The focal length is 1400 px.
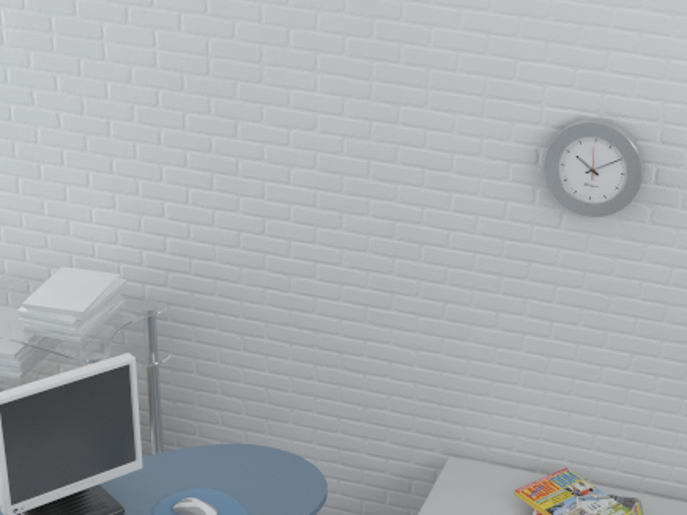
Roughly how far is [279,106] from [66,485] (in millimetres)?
1289

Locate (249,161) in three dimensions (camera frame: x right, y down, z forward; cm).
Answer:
(-28, -28, 427)

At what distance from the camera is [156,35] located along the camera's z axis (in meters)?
4.22

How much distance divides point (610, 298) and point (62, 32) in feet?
5.92

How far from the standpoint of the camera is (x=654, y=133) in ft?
12.4

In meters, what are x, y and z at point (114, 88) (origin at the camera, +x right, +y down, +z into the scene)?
(-0.68, -0.50, 4.34)

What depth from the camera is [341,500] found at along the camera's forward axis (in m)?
4.66

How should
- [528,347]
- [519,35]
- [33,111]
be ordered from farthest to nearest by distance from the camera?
[33,111], [528,347], [519,35]

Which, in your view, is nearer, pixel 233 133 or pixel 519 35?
pixel 519 35

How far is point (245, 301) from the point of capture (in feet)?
14.7

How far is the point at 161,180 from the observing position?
4409 millimetres

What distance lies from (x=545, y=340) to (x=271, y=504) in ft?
3.34

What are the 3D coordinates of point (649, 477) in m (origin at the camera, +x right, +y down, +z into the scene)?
(0.94, 0.68, 4.22)

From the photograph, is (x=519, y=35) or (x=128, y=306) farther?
(x=128, y=306)

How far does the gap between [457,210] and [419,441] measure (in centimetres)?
82

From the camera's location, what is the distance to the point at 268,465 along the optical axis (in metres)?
3.84

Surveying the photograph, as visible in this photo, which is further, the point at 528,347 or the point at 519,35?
the point at 528,347

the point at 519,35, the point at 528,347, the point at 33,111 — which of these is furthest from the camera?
the point at 33,111

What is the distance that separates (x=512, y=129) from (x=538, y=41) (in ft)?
0.87

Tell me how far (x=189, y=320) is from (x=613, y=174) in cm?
151

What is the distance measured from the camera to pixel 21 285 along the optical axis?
15.2 ft

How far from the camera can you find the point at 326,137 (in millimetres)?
4153

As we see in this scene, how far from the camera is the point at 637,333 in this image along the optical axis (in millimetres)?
4048
